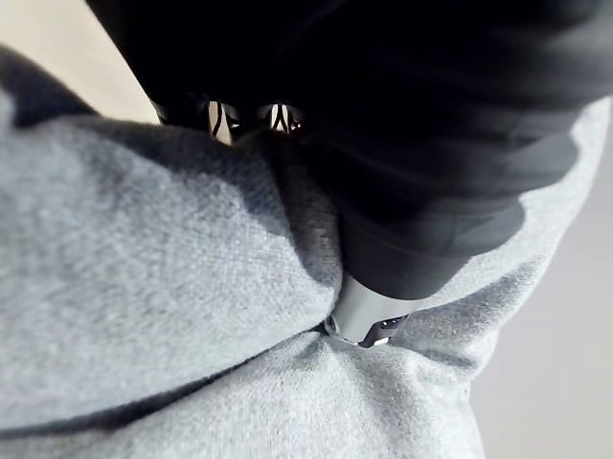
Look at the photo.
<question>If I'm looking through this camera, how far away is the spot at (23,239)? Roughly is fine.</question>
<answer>5 centimetres</answer>
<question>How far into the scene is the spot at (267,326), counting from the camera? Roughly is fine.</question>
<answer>7 centimetres</answer>
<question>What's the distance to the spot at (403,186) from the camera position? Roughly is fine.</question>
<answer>6 centimetres</answer>
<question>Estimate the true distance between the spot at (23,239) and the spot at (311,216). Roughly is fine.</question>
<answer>5 centimetres</answer>
